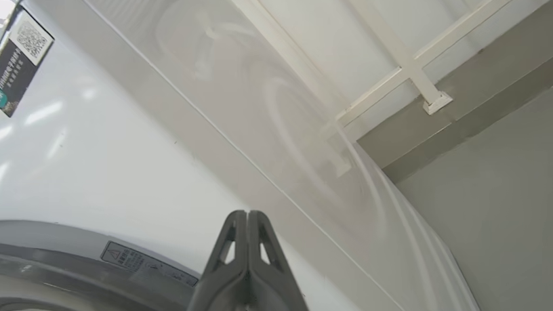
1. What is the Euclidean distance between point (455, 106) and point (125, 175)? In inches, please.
39.5 inches
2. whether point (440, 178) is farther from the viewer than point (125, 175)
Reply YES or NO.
YES
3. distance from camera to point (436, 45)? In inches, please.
38.0 inches
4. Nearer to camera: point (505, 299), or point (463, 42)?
point (505, 299)
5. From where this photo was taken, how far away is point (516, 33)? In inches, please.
40.3 inches
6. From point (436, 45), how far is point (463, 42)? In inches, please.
3.2 inches
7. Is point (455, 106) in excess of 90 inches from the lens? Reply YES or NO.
NO
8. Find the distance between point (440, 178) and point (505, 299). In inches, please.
15.2 inches
